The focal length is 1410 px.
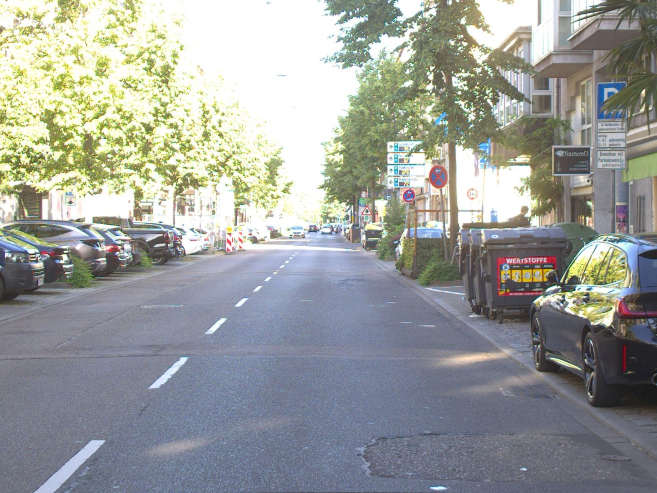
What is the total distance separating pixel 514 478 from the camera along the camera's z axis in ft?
29.0

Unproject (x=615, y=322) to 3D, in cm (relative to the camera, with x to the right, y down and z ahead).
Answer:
(228, 60, 1119)

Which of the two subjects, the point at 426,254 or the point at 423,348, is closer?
the point at 423,348

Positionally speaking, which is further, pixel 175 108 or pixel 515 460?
pixel 175 108

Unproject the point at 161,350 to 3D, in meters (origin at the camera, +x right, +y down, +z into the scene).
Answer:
(-2.04, 1.26, 17.25)

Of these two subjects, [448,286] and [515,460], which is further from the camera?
[448,286]

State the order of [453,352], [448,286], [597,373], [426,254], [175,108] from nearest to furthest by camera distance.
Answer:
1. [597,373]
2. [453,352]
3. [448,286]
4. [426,254]
5. [175,108]

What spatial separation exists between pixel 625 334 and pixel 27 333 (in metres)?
11.5

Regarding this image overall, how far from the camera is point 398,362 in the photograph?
15998mm

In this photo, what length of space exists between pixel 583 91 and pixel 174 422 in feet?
103

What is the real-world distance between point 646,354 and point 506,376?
3792 mm

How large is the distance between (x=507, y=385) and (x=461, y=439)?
3.60m

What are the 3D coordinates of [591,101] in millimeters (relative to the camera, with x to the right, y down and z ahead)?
(7585, -4164, 40588)

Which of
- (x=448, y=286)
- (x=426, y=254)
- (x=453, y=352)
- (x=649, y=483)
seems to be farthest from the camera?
(x=426, y=254)

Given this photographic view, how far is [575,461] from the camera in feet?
31.0

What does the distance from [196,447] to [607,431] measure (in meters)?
3.29

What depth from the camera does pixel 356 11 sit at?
34.8m

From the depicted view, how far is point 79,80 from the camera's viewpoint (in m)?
45.4

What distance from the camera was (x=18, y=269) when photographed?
26.9 meters

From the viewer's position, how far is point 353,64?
115 feet

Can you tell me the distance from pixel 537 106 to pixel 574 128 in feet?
4.61

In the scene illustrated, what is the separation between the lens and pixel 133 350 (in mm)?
17263

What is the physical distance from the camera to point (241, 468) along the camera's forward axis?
896 cm
